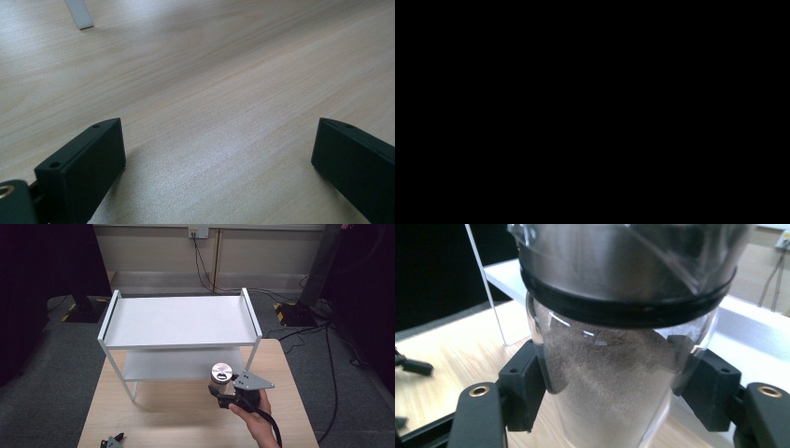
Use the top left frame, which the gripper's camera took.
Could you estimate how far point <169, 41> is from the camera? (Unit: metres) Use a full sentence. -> From where the picture was taken, point <169, 41> is about 0.210 m away.
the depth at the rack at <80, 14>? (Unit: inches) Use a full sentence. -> From the viewpoint of this photo, the rack at <80, 14> is 8.5 in away.
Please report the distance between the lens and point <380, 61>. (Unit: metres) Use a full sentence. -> Point <380, 61> is at a depth of 0.193 m.
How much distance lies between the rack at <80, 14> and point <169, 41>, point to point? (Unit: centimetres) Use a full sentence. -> distance from the rack at <80, 14> to point <169, 41> is roughly 10.3 cm
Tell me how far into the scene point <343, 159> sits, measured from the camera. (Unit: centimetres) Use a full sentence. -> The depth of point <343, 159> is 7.9 cm.
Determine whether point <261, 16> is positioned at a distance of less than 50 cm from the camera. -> yes
